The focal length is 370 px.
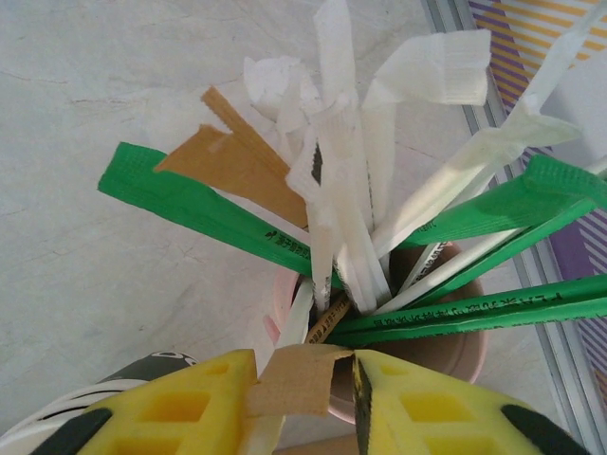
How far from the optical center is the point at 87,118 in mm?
265

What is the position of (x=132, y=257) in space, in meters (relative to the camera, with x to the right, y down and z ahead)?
(-0.118, 0.020, 0.263)

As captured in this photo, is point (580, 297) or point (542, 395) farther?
point (542, 395)

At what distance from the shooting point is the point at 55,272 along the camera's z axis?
0.841ft

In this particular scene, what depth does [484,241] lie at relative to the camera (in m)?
0.15

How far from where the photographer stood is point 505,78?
12.93 inches

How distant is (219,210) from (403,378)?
63 millimetres

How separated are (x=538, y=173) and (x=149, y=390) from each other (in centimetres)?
10.3

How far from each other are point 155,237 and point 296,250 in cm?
16.2

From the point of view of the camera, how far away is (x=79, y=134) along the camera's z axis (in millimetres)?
264

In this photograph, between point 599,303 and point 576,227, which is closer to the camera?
point 599,303

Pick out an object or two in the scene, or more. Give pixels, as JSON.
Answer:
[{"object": "brown paper stick", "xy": [296, 376]}]

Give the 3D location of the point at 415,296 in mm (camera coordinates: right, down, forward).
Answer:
(58, 33, 184)

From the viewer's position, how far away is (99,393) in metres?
0.13

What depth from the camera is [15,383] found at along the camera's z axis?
9.82 inches

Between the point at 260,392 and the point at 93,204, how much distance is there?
0.24 meters

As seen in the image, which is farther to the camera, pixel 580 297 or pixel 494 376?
pixel 494 376

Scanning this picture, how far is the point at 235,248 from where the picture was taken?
0.27 meters
